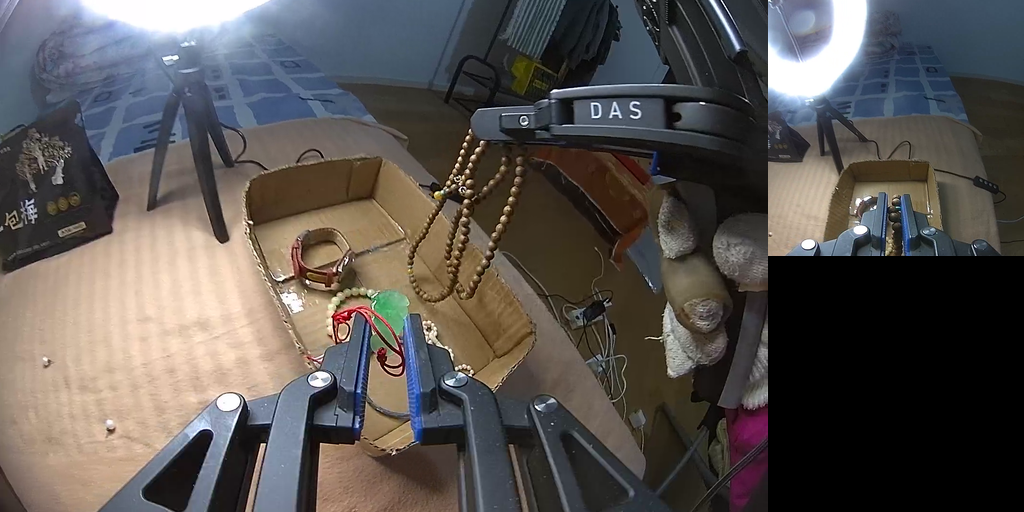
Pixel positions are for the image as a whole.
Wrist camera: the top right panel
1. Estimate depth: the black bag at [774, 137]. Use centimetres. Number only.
38.1
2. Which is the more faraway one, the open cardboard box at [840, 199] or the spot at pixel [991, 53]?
spot at pixel [991, 53]
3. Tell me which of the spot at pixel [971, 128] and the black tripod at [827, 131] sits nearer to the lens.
black tripod at [827, 131]
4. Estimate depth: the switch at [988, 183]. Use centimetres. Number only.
32.1
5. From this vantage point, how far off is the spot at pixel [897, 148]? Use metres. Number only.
0.416
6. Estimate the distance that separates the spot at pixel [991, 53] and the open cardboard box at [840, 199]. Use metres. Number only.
1.707
